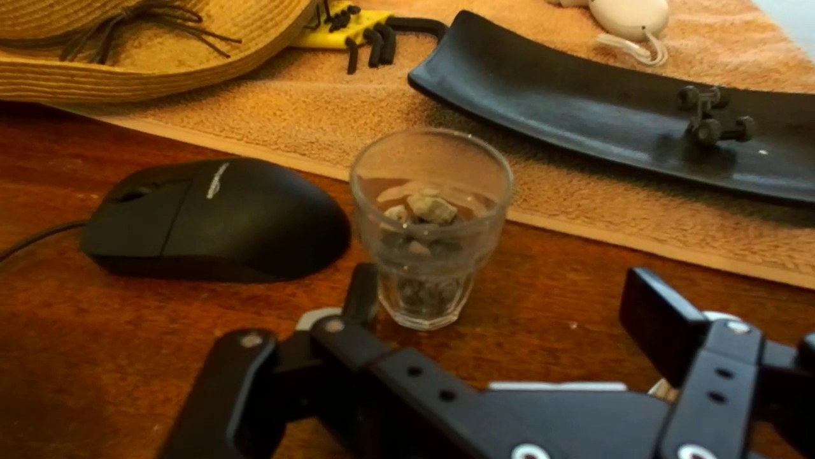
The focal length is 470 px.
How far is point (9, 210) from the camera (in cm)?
21.9
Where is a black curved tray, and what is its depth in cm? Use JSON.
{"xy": [572, 115], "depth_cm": 26.6}
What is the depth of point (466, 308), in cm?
18.8
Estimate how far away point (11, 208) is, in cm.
22.0
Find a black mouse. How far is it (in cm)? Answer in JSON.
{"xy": [216, 224], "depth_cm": 17.8}
